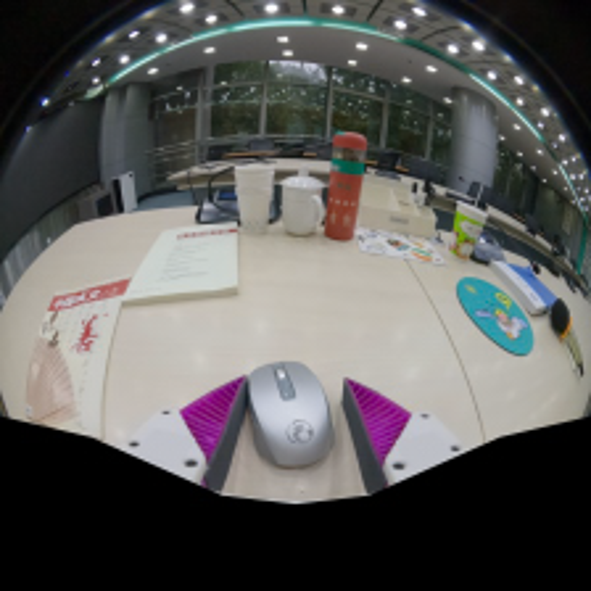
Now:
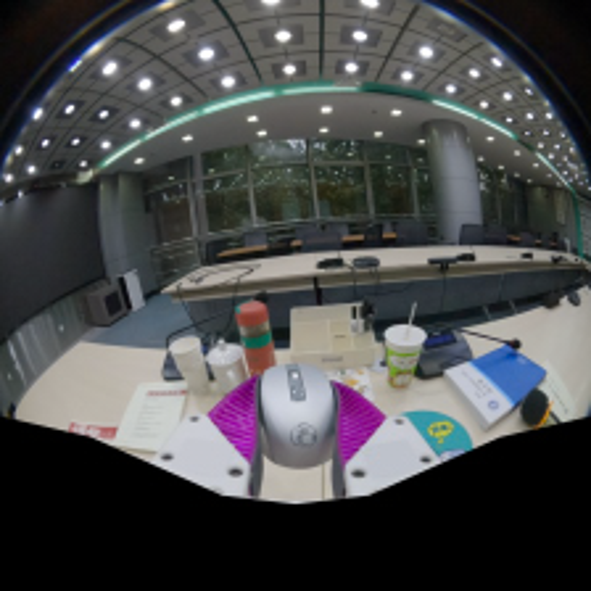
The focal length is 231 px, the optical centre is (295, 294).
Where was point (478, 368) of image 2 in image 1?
[514, 270]
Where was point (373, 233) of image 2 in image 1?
[386, 162]
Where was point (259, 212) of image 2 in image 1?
[267, 125]
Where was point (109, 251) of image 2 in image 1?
[107, 157]
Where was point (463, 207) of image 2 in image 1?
[477, 167]
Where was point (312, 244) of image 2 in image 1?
[327, 155]
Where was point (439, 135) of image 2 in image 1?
[468, 102]
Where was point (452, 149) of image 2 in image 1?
[478, 117]
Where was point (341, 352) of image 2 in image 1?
[408, 214]
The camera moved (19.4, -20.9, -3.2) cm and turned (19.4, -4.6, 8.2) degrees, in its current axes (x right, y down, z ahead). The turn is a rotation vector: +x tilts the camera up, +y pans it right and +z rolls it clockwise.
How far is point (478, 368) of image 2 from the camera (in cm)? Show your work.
Match in image 1: (514, 270)
Lens distortion: too large to triangulate
Depth ≈ 41.2 cm
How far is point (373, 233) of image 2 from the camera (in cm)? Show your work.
Match in image 1: (386, 162)
Lens distortion: too large to triangulate
Depth ≈ 281.6 cm
